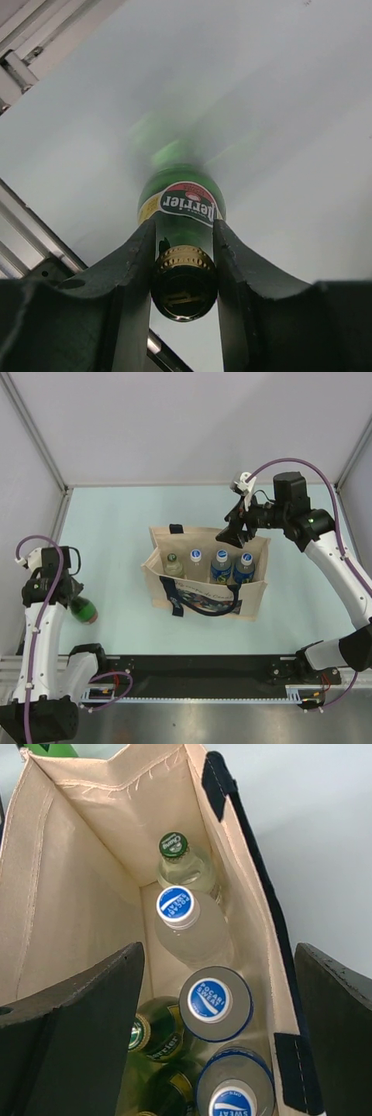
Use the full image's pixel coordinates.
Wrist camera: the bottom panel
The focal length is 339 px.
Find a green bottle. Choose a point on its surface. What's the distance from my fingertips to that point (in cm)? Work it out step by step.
Where the fingertips would meet: at (218, 949), depth ≈ 14.9 cm
Green bottle: at (157, 1033), depth ≈ 28.8 cm
Ahead = object depth - fingertip depth = 28.8 - 14.9 = 13.9 cm
Right of the fingertips ≈ -5.3 cm
Down from the fingertips ≈ 8.8 cm
Straight-line distance = √(ahead² + right² + down²) = √(13.9² + (-5.3)² + 8.8²) = 17.3 cm
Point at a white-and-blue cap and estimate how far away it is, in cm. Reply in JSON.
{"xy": [176, 904], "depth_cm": 25.6}
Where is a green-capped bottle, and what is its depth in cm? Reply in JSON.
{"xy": [172, 846], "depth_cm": 31.5}
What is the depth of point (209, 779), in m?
0.24
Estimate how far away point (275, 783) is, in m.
0.52
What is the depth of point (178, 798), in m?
0.32
